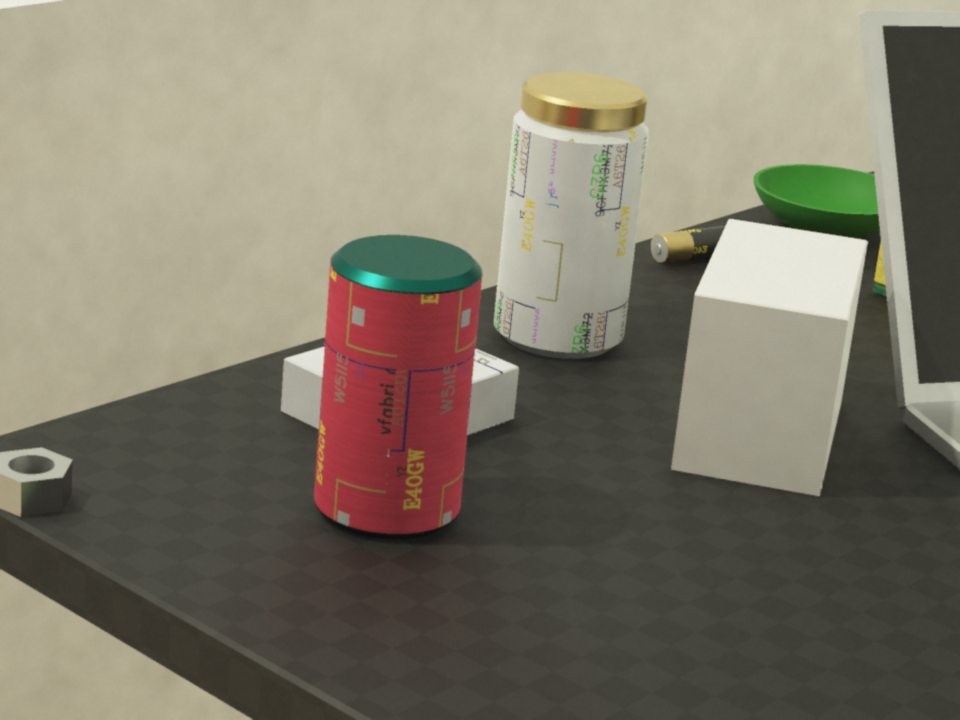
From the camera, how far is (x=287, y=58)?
149.9cm

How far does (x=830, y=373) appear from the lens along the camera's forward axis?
102.3 cm

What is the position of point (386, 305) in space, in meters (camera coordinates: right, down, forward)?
(-0.039, -0.023, 0.920)

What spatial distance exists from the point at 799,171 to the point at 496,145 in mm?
306

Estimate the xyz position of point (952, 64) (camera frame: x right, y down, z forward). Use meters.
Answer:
(0.253, -0.158, 1.171)

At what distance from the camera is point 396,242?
962 mm

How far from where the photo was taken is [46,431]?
103.7cm

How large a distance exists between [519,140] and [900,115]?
20.2cm

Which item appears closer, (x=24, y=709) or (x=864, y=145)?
(x=24, y=709)

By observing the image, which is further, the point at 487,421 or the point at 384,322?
the point at 487,421

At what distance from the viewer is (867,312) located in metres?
1.296

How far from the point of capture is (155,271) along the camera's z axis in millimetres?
1468

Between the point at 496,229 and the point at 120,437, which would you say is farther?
the point at 496,229

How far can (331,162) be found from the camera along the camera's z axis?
5.135ft

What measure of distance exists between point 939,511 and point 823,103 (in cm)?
106.0

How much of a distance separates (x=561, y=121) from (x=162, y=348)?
1.508 ft

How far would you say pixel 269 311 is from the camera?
5.135 ft
